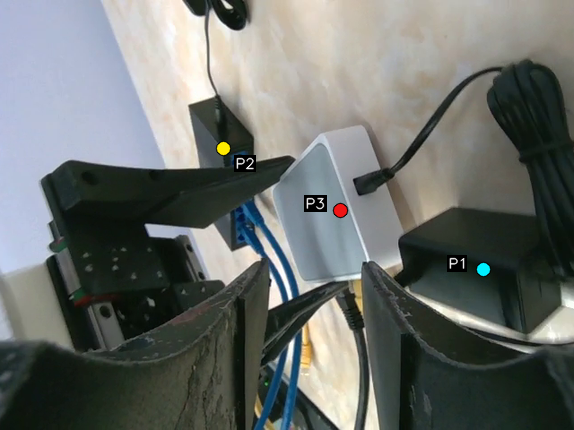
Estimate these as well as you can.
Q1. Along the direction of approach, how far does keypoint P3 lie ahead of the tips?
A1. About 4.0 cm along the axis.

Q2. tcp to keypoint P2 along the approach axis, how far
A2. That'd be 15.7 cm.

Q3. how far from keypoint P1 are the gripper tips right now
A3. About 6.1 cm from keypoint P1.

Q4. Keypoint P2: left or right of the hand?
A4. Left, as far as I can tell.

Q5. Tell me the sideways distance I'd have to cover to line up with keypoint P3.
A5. 1.1 cm to the right, approximately.

